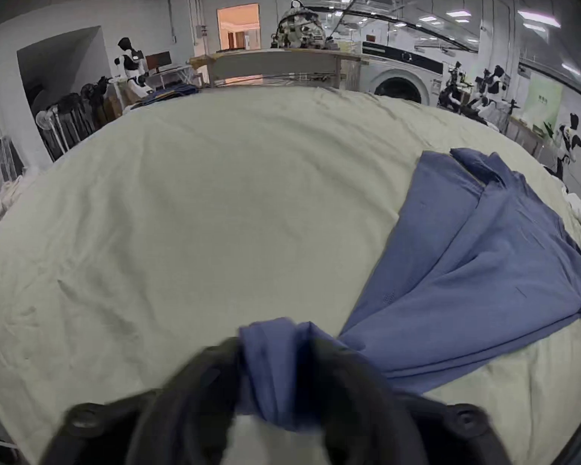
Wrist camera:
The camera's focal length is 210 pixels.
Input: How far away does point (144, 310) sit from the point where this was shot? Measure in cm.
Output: 12.2
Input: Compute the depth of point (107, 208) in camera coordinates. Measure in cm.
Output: 19.1
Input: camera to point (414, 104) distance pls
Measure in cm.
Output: 67.0
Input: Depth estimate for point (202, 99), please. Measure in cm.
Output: 55.6
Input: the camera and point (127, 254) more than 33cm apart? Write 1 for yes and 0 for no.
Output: 0
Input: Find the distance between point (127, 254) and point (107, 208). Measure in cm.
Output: 9.7
